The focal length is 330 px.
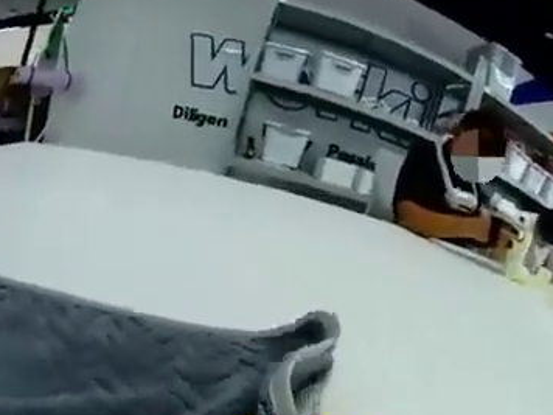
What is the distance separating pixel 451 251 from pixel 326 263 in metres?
0.648

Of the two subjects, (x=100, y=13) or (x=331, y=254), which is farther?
(x=100, y=13)

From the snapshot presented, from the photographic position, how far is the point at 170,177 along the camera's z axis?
2.663 feet

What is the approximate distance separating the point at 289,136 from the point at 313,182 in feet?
1.181

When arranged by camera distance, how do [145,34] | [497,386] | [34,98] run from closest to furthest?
[497,386] → [34,98] → [145,34]

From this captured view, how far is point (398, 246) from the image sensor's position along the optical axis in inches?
30.17

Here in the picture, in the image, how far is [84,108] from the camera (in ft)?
7.685

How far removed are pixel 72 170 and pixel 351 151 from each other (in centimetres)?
232.5

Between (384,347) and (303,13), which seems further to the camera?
(303,13)

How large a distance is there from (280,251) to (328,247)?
0.391 feet

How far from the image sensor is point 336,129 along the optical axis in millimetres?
2632

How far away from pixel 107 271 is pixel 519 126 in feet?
10.455

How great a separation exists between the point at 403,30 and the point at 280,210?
258.0 centimetres

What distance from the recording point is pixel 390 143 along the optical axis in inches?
105.36

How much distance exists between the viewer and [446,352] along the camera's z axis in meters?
0.315

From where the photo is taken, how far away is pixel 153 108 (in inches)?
97.75

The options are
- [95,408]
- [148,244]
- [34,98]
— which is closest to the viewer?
[95,408]

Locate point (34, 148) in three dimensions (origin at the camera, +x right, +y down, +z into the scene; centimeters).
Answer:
(-77.4, -23.0, 84.5)

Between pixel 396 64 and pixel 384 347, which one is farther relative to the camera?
pixel 396 64

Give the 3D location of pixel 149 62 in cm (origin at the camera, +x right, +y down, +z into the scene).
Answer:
(-102.2, -122.3, 237.7)

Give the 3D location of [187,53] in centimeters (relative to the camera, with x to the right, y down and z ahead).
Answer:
(-71.8, -128.1, 241.0)

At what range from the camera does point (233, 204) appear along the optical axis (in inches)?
27.52

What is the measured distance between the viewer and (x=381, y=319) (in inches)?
14.07
